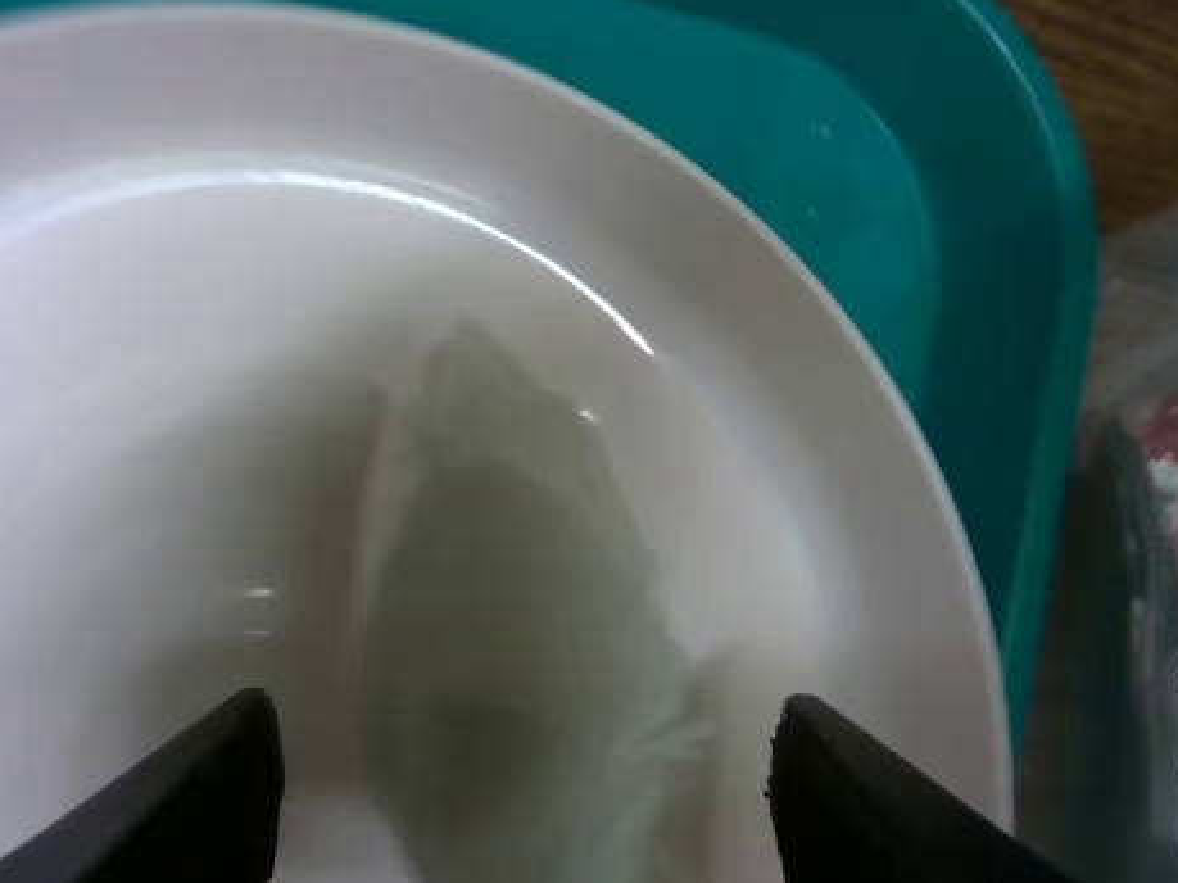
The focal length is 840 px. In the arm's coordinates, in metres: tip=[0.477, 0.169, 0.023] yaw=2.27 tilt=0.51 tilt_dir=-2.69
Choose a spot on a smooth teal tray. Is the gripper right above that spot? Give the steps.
Smooth teal tray: at (848, 88)
Spot straight below the gripper: (503, 697)
Error right in the picture ~ 0.054 m
Error up in the picture ~ 0.092 m
Picture right, in the arm's axes = (cos(yaw), sin(yaw)) = (cos(2.27), sin(2.27)) = (-0.644, 0.765)
Picture up, in the arm's axes = (-sin(yaw), cos(yaw)) = (-0.765, -0.644)
Move = error right * picture right + error up * picture up = 0.054 * (-0.644, 0.765) + 0.092 * (-0.765, -0.644) = (-0.105, -0.018) m
Goal = tip + move = (0.477, 0.169) + (-0.105, -0.018) = (0.372, 0.151) m
Length of the move = sqrt((-0.105)**2 + (-0.018)**2) = 0.107 m
Lined up (within 0.02 m)? 0.107 >= 0.02, so no
